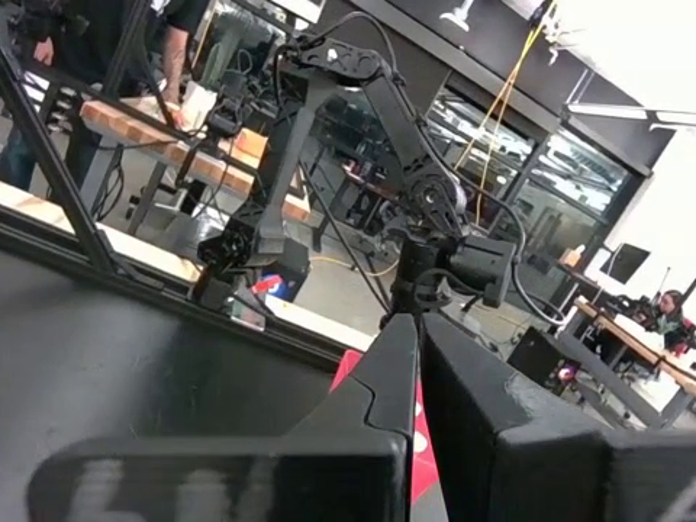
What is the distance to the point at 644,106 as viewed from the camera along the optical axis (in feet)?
12.267

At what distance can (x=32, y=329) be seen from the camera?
502 mm

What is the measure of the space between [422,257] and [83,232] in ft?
1.402

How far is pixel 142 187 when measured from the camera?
2.571 metres

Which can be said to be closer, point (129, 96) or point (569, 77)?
point (129, 96)

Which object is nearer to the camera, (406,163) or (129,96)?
(406,163)

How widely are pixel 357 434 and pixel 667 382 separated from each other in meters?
3.791

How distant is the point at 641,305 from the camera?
139.49 inches

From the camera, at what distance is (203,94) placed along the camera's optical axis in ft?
7.098

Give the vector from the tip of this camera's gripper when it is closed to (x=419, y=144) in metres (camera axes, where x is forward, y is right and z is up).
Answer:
(0.440, 0.067, 0.155)

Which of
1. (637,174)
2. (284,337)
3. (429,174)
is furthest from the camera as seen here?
(637,174)

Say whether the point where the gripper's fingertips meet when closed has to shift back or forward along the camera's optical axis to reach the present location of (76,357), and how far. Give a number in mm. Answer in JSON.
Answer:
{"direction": "forward", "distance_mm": 385}

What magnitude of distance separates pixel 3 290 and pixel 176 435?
0.259 m

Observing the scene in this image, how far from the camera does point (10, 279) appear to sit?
22.05 inches

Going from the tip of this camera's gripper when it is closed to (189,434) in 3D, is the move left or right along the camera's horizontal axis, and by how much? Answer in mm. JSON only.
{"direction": "left", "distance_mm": 173}

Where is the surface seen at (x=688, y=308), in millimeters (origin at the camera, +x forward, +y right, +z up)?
(3551, 2710, -377)

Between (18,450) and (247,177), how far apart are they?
1.287 meters

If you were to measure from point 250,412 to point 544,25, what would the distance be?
177.80 inches

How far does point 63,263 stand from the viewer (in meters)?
0.625

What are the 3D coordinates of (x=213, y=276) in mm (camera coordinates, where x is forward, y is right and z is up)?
(668, -184, -21)

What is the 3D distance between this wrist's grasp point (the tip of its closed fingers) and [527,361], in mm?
3723

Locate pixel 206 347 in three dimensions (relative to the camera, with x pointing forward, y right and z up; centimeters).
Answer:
(62.5, -18.2, -11.2)

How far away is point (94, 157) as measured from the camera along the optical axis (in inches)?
62.87

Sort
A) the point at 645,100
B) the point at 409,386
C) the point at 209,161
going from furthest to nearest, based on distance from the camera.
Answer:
the point at 645,100, the point at 209,161, the point at 409,386

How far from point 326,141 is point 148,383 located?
4.127 metres

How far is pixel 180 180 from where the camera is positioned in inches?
64.07

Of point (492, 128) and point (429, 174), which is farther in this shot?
point (492, 128)
